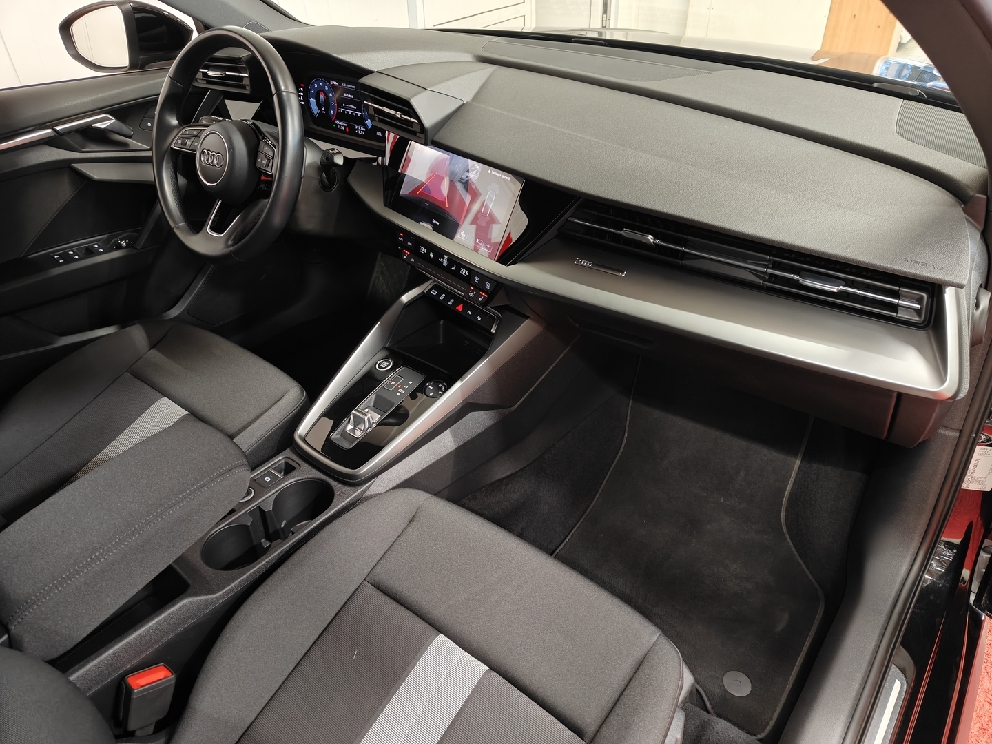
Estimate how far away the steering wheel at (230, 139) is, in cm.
113.1
